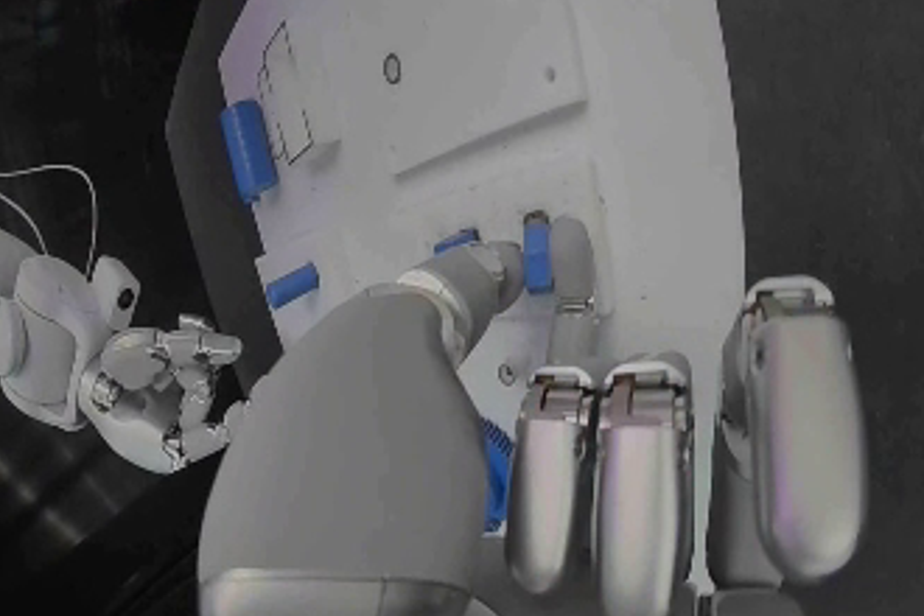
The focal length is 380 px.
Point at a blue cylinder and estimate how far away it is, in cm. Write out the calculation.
Pixel: (245, 124)
Opposite edges: (238, 105), (260, 192)
Size in the image = √((260 - 238)² + (192 - 105)²) = 90 px
Actual size ≈ 6.0 cm
Depth = focal length × actual size / size in the image = 380 × 6.0 / 90 = 25.3 cm
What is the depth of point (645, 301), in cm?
14.3
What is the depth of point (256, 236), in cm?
34.9
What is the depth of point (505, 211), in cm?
15.6
